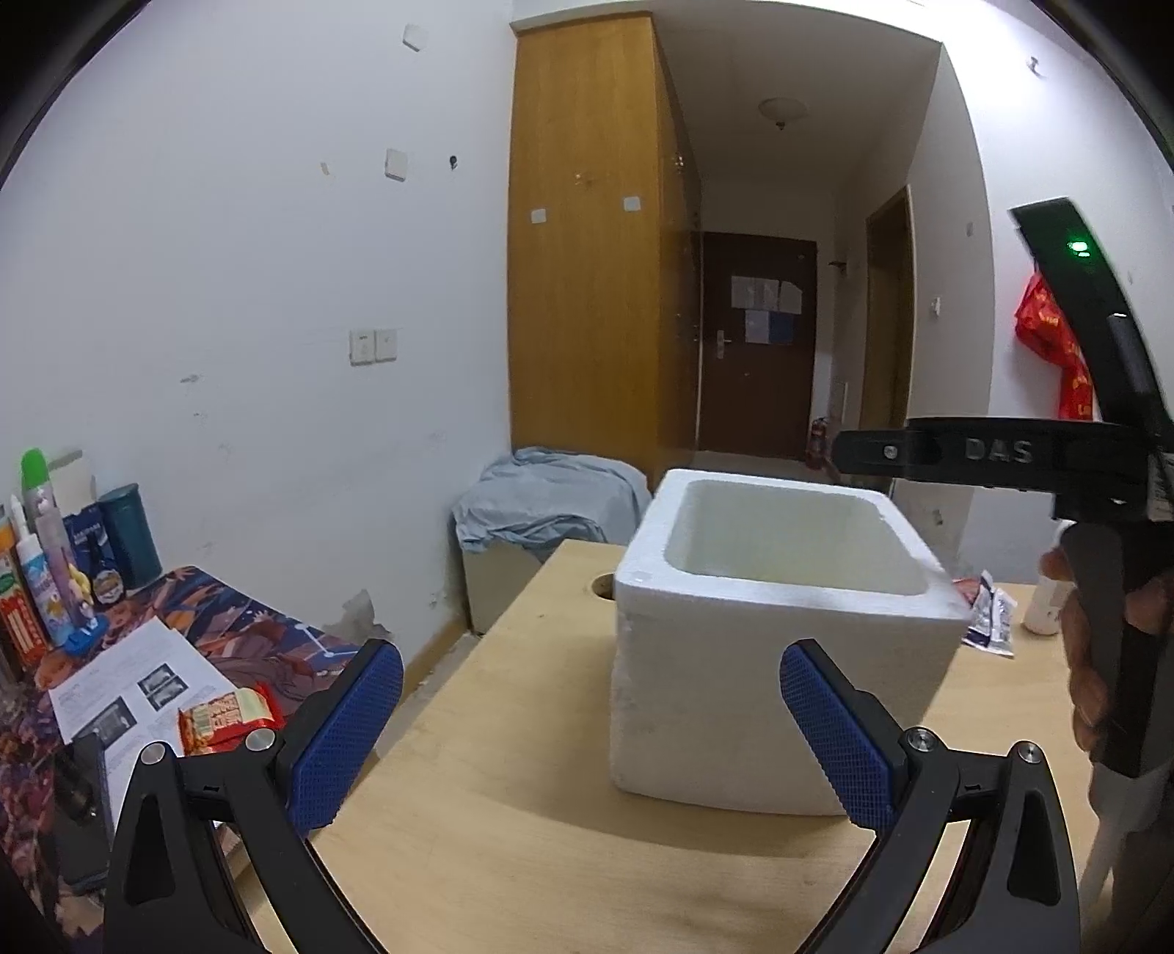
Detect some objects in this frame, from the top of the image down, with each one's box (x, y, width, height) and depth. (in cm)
1. wooden wardrobe: [508, 14, 192, 470], 151.3 cm
2. printed white paper: [731, 275, 26, 34], 348.8 cm
3. printed white paper: [754, 279, 26, 33], 342.3 cm
4. printed white paper: [770, 282, 33, 34], 338.5 cm
5. printed white paper: [745, 310, 25, 34], 356.1 cm
6. light blue cloth: [453, 447, 198, 114], 144.5 cm
7. white styrofoam box: [610, 470, 359, 345], 34.5 cm
8. red snack packet: [953, 578, 28, 29], 39.4 cm

